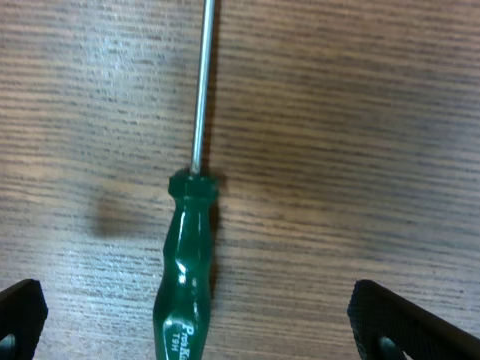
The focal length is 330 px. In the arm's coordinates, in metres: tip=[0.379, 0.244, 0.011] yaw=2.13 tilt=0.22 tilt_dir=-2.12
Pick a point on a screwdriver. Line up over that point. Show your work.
Screwdriver: at (182, 303)
Spot straight below the gripper: (199, 282)
Error right in the picture ≈ -0.006 m
Error up in the picture ≈ -0.007 m
Picture right, in the arm's axes = (cos(yaw), sin(yaw)) = (cos(2.13), sin(2.13)) = (-0.531, 0.848)
Picture up, in the arm's axes = (-sin(yaw), cos(yaw)) = (-0.848, -0.531)
Move = error right × picture right + error up × picture up = -0.006 × (-0.531, 0.848) + (-0.007) × (-0.848, -0.531) = (0.009, -0.001) m
Goal = tip + move = (0.379, 0.244) + (0.009, -0.001) = (0.388, 0.243) m
Length of the move = √(0.009² + (-0.001)²) = 0.009 m
Lined up before moving (within 0.02 m)? 0.009 < 0.02, so yes
